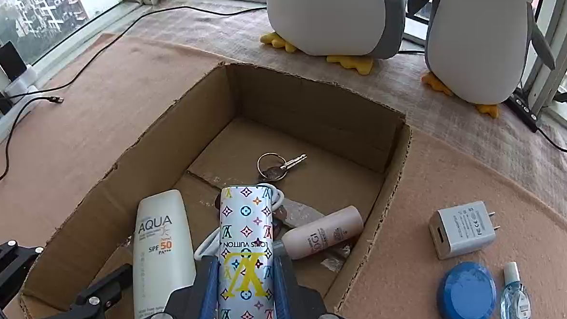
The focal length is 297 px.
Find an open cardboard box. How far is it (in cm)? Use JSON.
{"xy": [320, 104], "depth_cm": 21.9}
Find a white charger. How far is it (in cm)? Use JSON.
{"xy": [462, 229], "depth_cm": 17.0}
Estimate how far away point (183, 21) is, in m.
0.46
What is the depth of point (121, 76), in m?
0.38
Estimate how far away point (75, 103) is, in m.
0.37
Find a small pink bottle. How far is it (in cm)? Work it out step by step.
Pixel: (323, 237)
Edges: (318, 219), (329, 247)
Span in the image = √((329 - 318)² + (247 - 219)²) = 30 px
True span ≈ 2.0 cm
Distance from the camera = focal length · true span / span in the image = 297 · 2.0 / 30 = 19.8 cm
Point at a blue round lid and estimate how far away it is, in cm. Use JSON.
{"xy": [467, 294], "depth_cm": 15.3}
